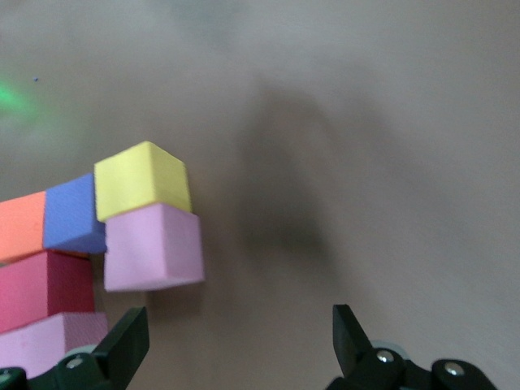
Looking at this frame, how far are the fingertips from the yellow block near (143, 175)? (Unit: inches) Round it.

From the fingertips, the distance to the yellow block near (143, 175) comes to 6 inches.

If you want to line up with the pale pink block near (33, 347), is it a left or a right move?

Relative to the gripper, the pale pink block near (33, 347) is on the left.

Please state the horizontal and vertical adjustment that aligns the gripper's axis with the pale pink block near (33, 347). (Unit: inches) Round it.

The sideways and vertical offset from the gripper's axis to the pale pink block near (33, 347) is 7 inches to the left and 3 inches down.

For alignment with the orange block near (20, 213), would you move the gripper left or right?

With the gripper as reference, the orange block near (20, 213) sits to the left.

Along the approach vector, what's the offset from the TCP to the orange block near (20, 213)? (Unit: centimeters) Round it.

Only counting the approach direction, the orange block near (20, 213) is forward of the fingertip plane by 15 centimeters.

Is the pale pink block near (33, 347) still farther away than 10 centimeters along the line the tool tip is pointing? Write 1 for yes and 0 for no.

0

